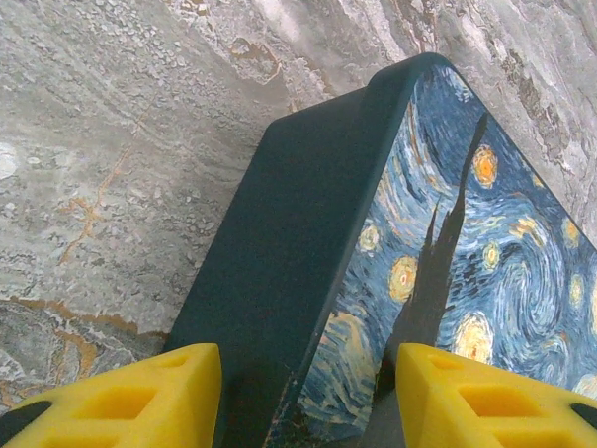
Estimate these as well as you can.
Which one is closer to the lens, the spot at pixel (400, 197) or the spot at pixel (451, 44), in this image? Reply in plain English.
It's the spot at pixel (400, 197).
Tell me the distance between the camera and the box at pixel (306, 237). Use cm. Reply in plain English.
9.7 centimetres or so.
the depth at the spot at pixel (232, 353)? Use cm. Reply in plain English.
The depth is 9.8 centimetres.
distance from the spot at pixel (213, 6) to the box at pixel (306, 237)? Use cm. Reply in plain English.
They're about 10.3 centimetres apart.
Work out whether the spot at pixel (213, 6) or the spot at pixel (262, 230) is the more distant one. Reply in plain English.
The spot at pixel (213, 6) is farther.
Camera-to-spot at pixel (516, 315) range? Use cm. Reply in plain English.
The depth is 12.9 centimetres.
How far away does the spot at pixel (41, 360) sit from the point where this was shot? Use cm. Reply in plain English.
Estimated at 11.5 centimetres.
